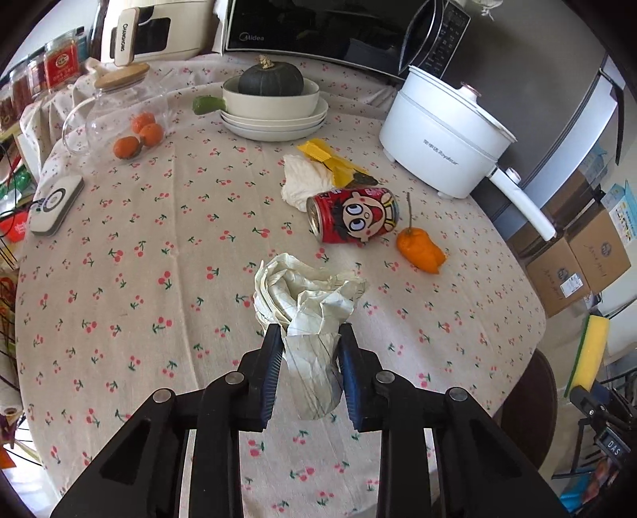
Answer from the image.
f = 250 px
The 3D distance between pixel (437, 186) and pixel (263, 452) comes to 42.8 cm.
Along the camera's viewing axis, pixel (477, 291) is 26.8 cm out.
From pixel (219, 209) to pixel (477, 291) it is 33.2 cm.
